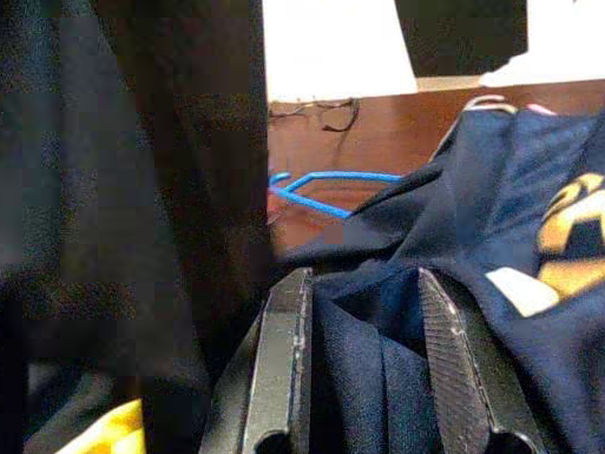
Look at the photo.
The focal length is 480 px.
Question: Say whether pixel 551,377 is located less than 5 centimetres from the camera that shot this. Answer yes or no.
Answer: No

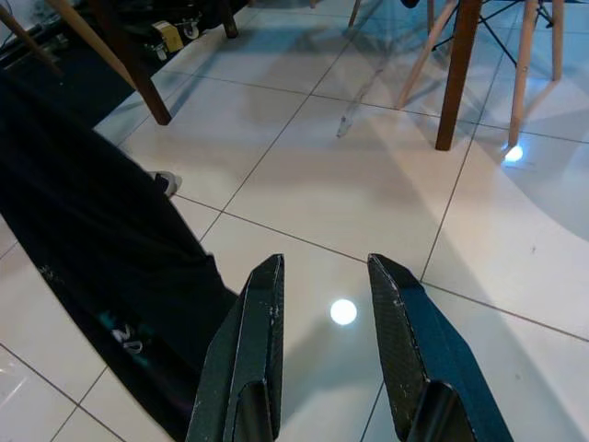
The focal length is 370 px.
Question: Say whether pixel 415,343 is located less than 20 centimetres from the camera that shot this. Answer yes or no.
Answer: Yes

